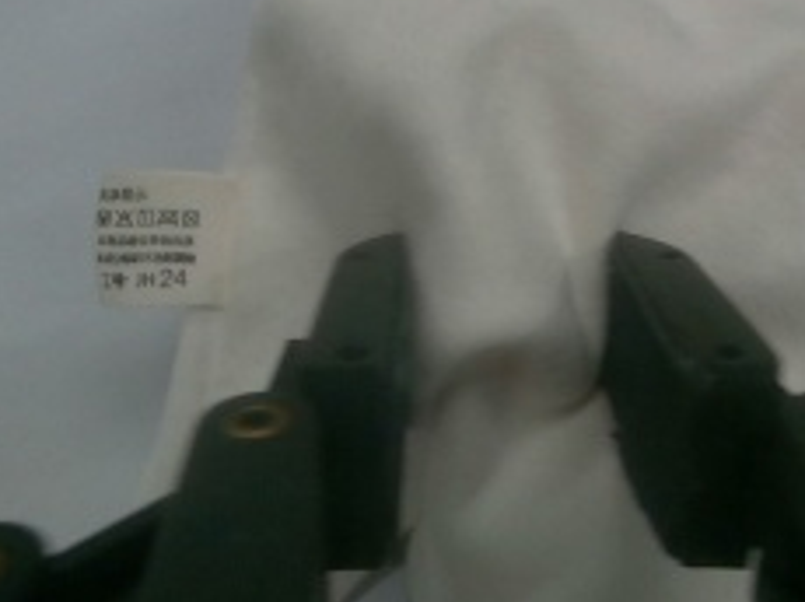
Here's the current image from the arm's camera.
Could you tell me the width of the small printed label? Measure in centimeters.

2.2

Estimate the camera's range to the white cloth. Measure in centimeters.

13.3

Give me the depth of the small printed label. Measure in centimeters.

12.3

